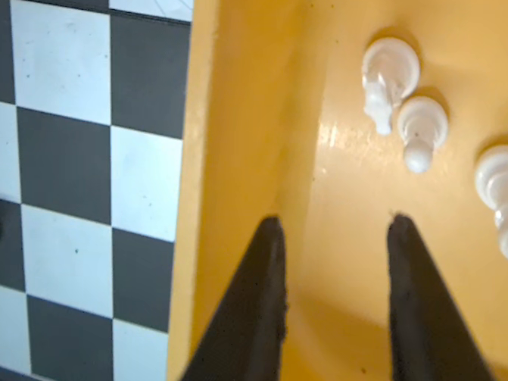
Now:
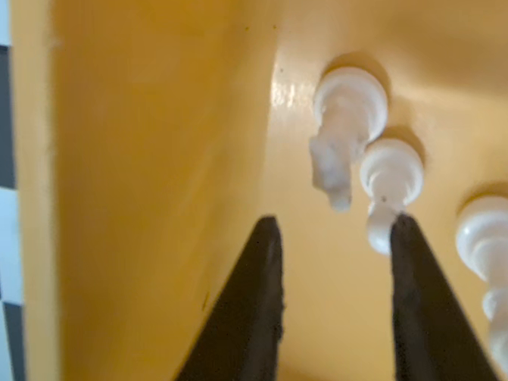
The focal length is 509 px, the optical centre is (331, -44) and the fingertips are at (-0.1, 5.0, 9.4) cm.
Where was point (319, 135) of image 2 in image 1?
[365, 92]
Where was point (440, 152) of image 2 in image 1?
[461, 108]
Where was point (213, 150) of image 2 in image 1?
[281, 103]
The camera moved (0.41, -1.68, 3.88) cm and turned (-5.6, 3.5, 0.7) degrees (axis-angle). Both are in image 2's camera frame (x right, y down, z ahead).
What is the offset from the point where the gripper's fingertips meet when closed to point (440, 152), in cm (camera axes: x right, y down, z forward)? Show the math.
Match in image 1: (461, 108)
Lens distortion: small
With the camera's turn undone = (461, 108) rotated by (5.6, -3.5, -0.7) degrees = (427, 52)
Parallax in y = 52 − 152 = -100 px
Pixels from centre = 52 − (-44) = 96 px
Depth = (focal length × move down − pixels from centre × move ahead) ÷ parallax = (509 × (-1.68) − 96 × 3.88) ÷ (-100) = (-855.12 − 372.48) ÷ (-100) = -1227.6 ÷ (-100) = 12.3 cm
Right of the camera ≈ 2.6 cm
Down from the camera ≈ 4.4 cm
From the fingertips = (right, down, depth) − fingertips = (2.6, 4.4, 12.3) − (-0.1, 5.0, 9.4) = (2.7, -0.6, 2.9) cm
Between the fingers? no
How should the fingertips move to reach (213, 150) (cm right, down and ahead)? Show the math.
Match in image 1: (281, 103)
Lens distortion: small
With the camera's turn undone = (281, 103) rotated by (5.6, -3.5, -0.7) degrees = (252, 52)
Parallax in y = 52 − 150 = -98 px
Pixels from centre = 52 − (-44) = 96 px
Depth = (focal length × move down − pixels from centre × move ahead) ÷ parallax = (509 × (-1.68) − 96 × 3.88) ÷ (-98) = (-855.12 − 372.48) ÷ (-98) = -1227.6 ÷ (-98) = 12.5 cm
Right of the camera ≈ -2.9 cm
Down from the camera ≈ 4.5 cm
From the fingertips = (right, down, depth) − fingertips = (-2.9, 4.5, 12.5) − (-0.1, 5.0, 9.4) = (-2.8, -0.5, 3.1) cm
Between the fingers? no
